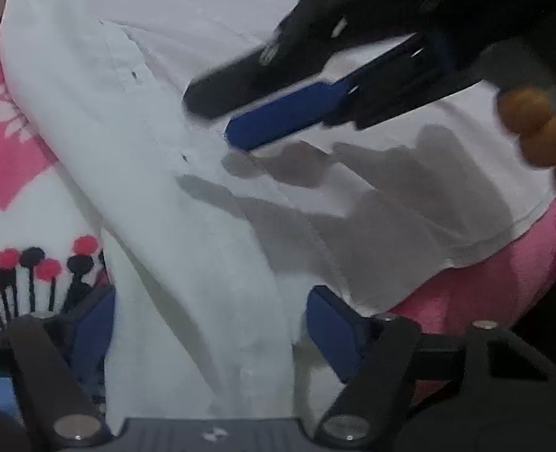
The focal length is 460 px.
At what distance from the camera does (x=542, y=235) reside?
0.273m

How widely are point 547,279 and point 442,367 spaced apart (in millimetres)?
270

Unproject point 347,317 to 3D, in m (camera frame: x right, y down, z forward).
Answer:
(0.018, 0.023, 0.114)

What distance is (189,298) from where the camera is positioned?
0.511ft

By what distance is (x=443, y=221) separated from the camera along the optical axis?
23.4 centimetres

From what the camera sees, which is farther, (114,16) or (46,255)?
(114,16)

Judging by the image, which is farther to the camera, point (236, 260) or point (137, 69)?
point (137, 69)

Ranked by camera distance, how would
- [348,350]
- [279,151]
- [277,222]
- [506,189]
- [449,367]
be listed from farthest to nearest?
1. [506,189]
2. [279,151]
3. [277,222]
4. [348,350]
5. [449,367]

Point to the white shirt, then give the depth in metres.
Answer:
(209,24), 0.321 metres

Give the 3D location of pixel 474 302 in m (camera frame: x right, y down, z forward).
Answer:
(0.103, 0.041, 0.222)

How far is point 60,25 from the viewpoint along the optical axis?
256mm

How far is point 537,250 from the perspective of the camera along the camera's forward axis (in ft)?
0.873

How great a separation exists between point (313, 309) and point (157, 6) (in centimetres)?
30.1

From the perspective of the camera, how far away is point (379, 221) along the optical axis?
0.217 metres

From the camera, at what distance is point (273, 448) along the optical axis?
58mm

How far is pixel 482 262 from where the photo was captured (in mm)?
234

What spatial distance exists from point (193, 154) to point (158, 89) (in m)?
0.061

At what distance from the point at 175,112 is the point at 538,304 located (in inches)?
12.77
